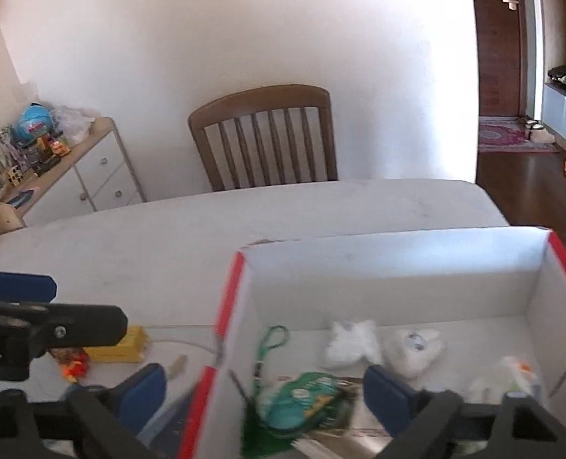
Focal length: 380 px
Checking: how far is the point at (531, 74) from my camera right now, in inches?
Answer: 90.9 in
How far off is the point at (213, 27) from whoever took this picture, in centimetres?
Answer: 108.7 cm
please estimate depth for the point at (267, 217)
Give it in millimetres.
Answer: 566 mm
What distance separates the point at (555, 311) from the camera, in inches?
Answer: 10.1 in
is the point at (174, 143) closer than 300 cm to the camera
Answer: yes
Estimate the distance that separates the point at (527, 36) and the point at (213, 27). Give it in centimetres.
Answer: 253.0 cm
